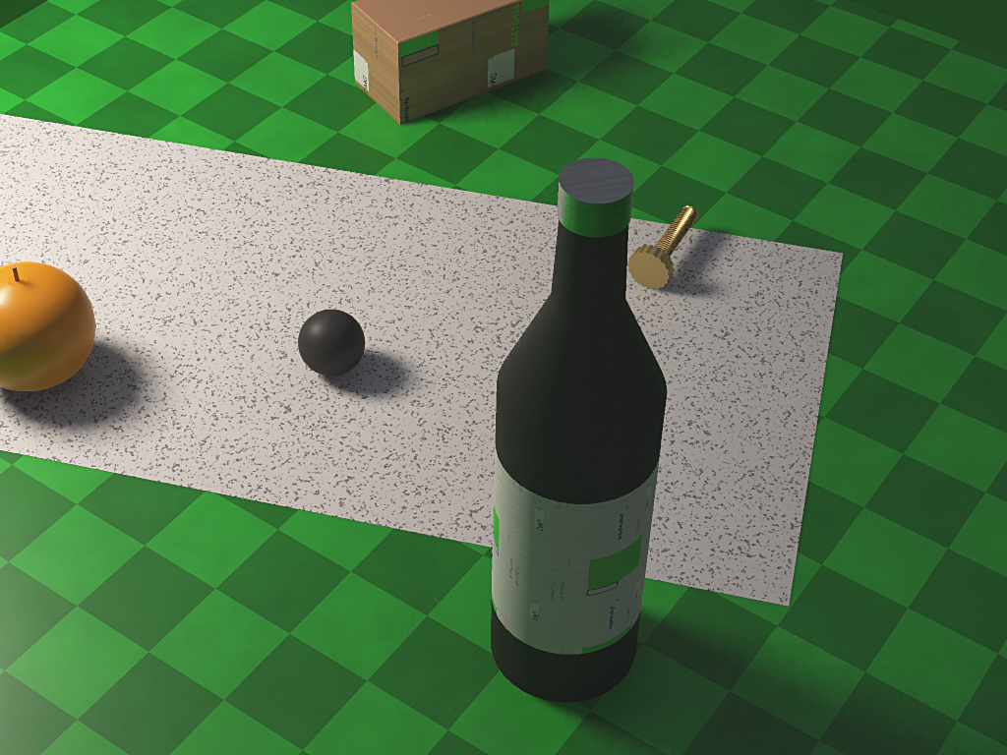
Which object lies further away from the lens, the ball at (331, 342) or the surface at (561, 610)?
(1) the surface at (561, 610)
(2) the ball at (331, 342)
2
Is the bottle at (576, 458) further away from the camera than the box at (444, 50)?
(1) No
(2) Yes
1
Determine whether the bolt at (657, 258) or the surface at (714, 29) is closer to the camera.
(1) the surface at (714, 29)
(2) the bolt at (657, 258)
2
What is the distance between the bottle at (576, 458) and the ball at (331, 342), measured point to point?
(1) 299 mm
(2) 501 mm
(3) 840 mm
1
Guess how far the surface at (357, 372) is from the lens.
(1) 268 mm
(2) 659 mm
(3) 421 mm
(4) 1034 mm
4
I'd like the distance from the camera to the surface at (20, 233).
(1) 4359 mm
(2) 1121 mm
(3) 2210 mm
2
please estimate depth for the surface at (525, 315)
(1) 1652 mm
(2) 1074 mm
2
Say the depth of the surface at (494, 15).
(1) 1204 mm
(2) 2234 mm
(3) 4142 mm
1
